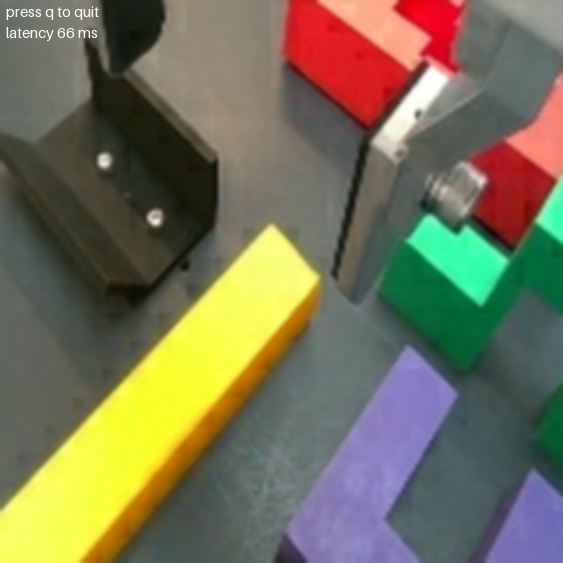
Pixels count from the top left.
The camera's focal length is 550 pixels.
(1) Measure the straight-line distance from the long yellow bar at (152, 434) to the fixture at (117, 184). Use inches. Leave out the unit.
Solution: 5.7
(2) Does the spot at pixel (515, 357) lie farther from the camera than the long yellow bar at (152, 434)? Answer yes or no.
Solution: yes
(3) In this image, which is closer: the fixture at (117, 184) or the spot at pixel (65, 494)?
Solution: spot at pixel (65, 494)
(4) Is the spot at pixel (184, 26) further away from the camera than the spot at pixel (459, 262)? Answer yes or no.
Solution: yes
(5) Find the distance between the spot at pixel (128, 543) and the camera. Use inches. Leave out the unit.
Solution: 10.5
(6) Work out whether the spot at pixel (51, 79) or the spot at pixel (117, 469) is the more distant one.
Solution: spot at pixel (51, 79)
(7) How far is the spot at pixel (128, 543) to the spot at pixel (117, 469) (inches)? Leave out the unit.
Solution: 1.6
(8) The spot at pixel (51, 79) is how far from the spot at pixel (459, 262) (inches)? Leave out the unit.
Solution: 11.7
